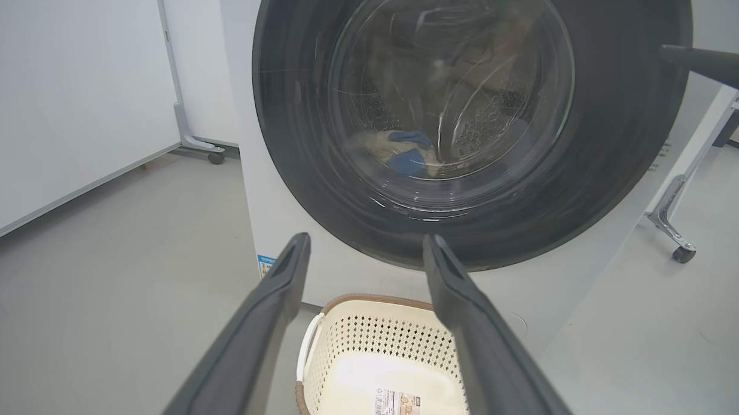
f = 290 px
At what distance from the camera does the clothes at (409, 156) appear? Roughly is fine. 0.53 m.
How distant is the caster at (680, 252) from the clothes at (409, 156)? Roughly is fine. 1.04 m.
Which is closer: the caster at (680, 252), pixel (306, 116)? Pixel (306, 116).
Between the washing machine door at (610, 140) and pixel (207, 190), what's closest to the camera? The washing machine door at (610, 140).
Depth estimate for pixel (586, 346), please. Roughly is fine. 0.64 m.
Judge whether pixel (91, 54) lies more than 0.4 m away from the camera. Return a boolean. True
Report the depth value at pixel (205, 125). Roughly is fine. 1.22 m.
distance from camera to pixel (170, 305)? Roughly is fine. 0.65 m.
